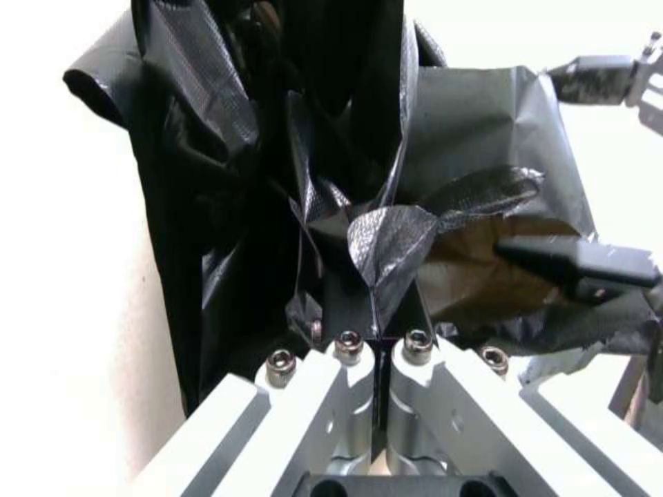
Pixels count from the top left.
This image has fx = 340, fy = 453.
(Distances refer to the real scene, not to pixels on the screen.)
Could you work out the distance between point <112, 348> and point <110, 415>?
1.3in
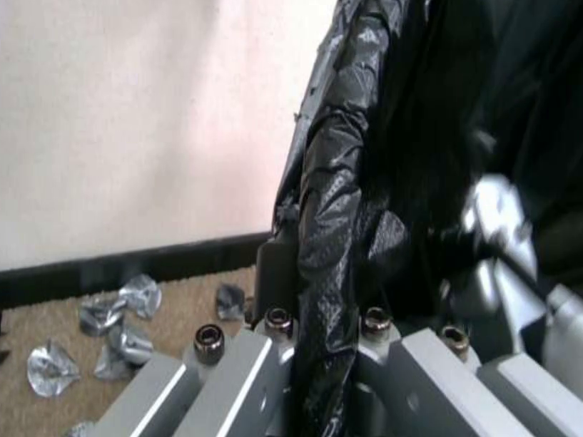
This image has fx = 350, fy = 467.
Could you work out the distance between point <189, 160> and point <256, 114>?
3.8in
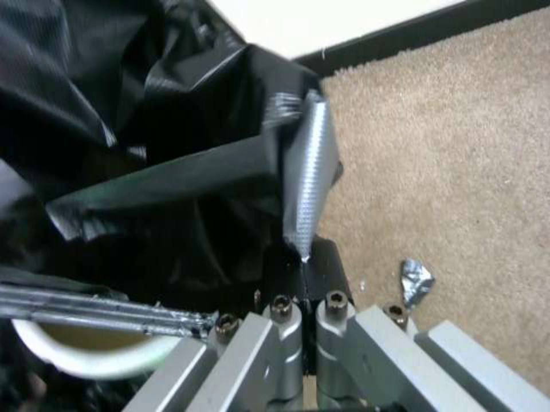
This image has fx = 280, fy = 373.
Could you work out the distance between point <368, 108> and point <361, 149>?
3.2in
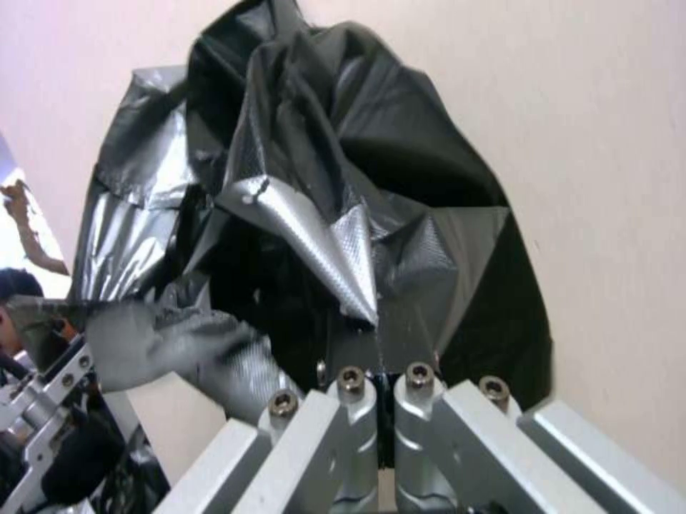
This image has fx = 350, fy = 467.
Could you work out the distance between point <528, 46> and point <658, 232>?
8.2in
